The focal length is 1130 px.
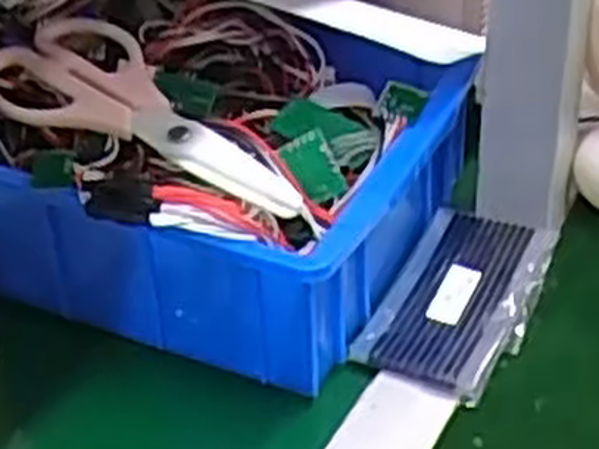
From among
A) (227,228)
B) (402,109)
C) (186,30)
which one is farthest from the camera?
(186,30)

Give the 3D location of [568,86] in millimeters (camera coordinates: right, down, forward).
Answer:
(133, -68, 558)

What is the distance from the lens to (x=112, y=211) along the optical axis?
47.1cm

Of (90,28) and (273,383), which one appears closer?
(273,383)

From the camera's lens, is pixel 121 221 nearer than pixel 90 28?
Yes

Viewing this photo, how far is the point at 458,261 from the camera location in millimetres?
555

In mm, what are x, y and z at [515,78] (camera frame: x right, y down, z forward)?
(107, -72, 558)

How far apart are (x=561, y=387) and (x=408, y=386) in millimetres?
68

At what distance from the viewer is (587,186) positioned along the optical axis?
1.939 feet

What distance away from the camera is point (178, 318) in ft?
1.700

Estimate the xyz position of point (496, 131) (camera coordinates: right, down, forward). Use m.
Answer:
(0.101, -0.048, 0.582)

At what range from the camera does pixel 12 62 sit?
0.567 metres

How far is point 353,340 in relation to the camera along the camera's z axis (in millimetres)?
532

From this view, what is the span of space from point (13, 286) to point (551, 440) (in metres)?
0.263

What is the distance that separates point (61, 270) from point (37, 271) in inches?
0.65

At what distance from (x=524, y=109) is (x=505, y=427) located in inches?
6.95

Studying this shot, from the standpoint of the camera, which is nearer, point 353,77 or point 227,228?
point 227,228

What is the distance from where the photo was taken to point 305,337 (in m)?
0.507

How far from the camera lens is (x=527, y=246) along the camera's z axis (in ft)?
1.833

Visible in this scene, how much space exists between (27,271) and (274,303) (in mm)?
128

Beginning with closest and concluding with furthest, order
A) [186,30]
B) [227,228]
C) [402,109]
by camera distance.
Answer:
[227,228] → [402,109] → [186,30]

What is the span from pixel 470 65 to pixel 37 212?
0.209 m

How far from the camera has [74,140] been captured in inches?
21.42
